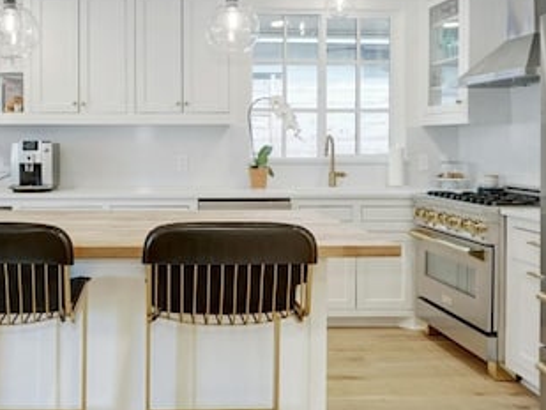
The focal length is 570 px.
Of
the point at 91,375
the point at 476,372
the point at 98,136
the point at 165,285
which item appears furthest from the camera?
the point at 98,136

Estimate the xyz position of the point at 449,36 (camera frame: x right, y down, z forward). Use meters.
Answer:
(1.21, -1.20, 4.22)

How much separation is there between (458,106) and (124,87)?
228 centimetres

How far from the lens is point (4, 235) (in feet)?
4.91

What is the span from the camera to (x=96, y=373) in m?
2.00

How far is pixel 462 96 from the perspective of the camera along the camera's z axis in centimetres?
407

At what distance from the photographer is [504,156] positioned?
4189 millimetres

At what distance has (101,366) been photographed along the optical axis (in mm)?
2002

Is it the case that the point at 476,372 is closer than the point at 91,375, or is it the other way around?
the point at 91,375

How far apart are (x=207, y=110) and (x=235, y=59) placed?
0.41 metres

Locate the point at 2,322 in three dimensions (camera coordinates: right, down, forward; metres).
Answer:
(-0.81, 0.36, 1.64)

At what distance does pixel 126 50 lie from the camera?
12.6 feet

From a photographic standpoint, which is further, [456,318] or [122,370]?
[456,318]

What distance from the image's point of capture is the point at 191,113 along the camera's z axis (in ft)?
13.1

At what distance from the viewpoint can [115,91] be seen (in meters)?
3.85

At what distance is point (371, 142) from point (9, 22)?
3144 millimetres

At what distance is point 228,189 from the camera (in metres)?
4.14

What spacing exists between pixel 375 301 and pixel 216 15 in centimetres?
244

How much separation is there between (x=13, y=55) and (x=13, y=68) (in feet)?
5.45

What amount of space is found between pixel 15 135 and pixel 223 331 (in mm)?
2831

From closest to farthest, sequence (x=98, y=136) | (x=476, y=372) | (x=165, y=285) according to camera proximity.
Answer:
(x=165, y=285) → (x=476, y=372) → (x=98, y=136)

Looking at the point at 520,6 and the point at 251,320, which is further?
the point at 520,6

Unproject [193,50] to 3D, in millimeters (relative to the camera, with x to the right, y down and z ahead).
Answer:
(-564, -1100, 3942)
